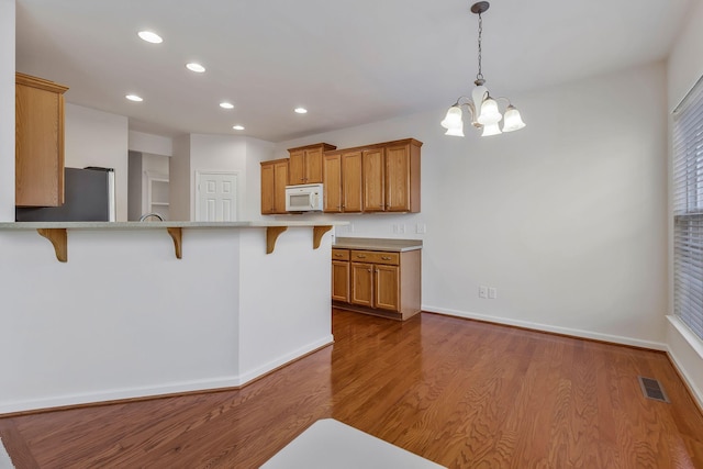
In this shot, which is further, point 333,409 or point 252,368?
point 252,368

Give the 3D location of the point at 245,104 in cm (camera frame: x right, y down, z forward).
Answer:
(-132, -161, 396)

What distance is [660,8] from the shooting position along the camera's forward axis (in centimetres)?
214

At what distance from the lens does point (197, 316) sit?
222 cm

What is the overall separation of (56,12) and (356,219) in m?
3.61

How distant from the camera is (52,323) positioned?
1968 mm

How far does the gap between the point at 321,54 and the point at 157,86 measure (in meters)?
1.93

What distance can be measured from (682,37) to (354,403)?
3566 millimetres

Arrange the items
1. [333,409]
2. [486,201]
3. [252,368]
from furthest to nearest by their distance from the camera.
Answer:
[486,201] → [252,368] → [333,409]

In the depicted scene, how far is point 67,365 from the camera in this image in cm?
200

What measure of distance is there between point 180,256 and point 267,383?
3.59 feet

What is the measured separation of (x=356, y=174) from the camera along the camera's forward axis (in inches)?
174

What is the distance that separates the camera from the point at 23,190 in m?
2.26

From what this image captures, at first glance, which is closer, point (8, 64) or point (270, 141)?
point (8, 64)

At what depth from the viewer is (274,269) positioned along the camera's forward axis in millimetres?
2545

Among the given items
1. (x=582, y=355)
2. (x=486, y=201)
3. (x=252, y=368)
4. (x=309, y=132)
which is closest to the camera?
(x=252, y=368)

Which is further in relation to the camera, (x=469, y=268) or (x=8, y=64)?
(x=469, y=268)

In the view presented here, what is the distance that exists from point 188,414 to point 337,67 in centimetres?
299

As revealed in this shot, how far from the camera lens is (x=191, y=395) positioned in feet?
7.05

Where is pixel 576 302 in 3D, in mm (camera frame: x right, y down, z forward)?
(2293, 695, 3252)

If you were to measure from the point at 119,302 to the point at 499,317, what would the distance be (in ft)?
11.9

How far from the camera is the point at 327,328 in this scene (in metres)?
3.08

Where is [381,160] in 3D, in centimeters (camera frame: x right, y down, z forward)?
(40, -97, 419)
